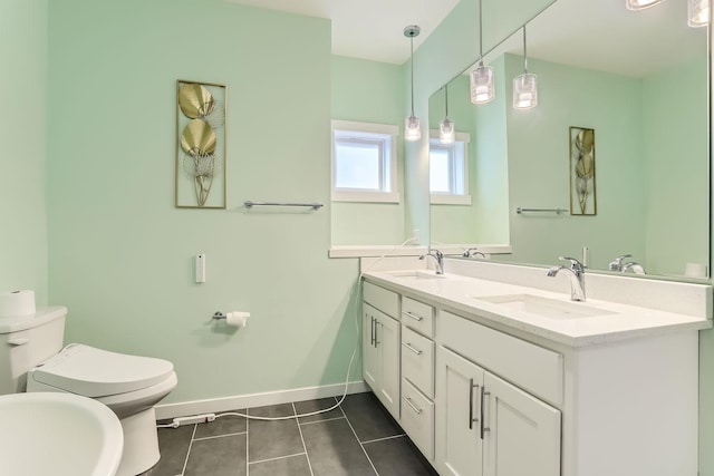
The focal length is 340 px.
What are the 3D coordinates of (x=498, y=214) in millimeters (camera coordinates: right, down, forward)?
(798, -132, 1939)

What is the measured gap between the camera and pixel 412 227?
2.79 meters

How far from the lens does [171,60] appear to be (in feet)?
6.63

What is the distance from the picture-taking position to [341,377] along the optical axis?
91.5 inches

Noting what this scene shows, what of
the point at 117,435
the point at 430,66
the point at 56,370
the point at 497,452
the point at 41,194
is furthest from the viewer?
the point at 430,66

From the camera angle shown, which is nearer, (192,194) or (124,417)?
(124,417)

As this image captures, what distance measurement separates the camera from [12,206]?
1.55 m

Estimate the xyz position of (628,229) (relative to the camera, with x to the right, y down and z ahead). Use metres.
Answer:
(1.01, -0.03, 1.28)

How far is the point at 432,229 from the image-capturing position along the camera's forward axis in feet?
8.23

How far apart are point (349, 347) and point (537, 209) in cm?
145

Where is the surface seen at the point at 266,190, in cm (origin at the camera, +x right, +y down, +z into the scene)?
(-58, -30, 218)

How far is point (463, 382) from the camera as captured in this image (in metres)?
1.25

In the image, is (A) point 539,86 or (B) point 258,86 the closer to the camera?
(A) point 539,86

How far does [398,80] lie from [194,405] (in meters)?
2.80

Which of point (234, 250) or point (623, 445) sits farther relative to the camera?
point (234, 250)

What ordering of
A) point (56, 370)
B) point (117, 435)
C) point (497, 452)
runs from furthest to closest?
1. point (56, 370)
2. point (497, 452)
3. point (117, 435)

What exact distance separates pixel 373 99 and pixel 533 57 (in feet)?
4.52

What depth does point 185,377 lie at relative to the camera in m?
2.04

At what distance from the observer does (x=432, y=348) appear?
146 centimetres

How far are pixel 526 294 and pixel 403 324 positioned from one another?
1.94 feet

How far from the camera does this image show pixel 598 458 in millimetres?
867

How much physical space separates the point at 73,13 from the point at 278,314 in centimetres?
206

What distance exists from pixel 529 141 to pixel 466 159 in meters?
0.56
